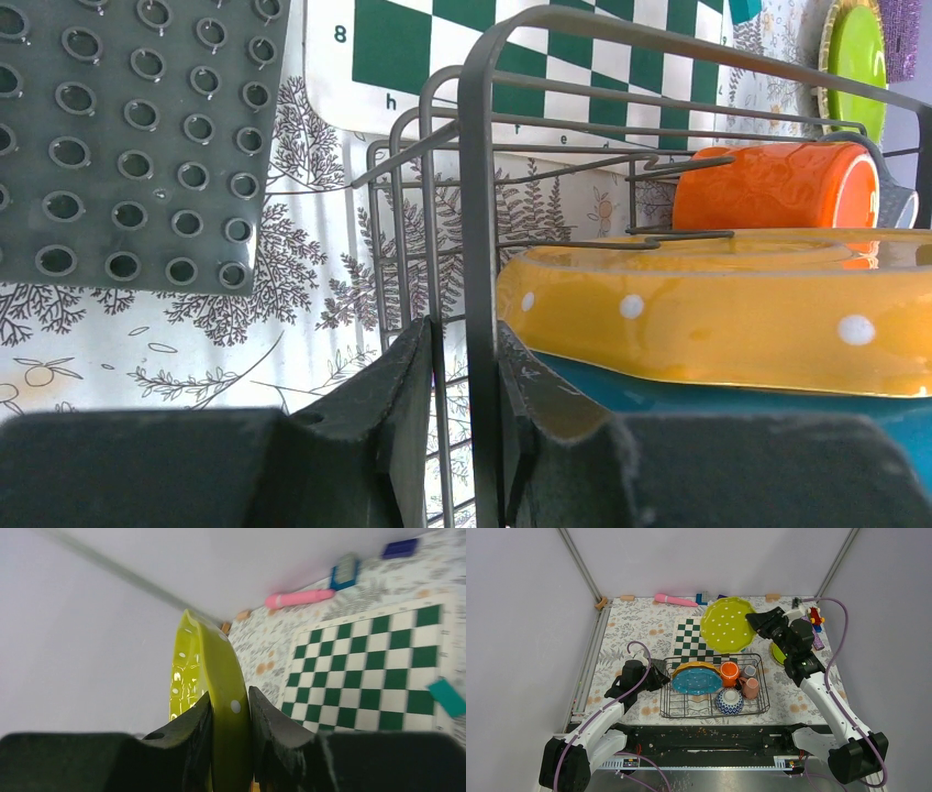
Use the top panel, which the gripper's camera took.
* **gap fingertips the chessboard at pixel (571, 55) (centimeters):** 19.4
